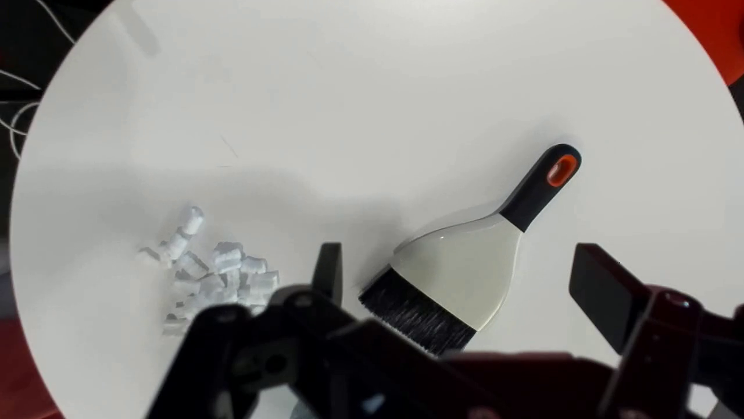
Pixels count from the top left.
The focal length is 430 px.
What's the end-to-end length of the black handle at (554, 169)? 3.9 in or so.
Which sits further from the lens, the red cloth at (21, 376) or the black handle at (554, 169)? That would be the red cloth.
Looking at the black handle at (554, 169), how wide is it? Around 1.4 in across.
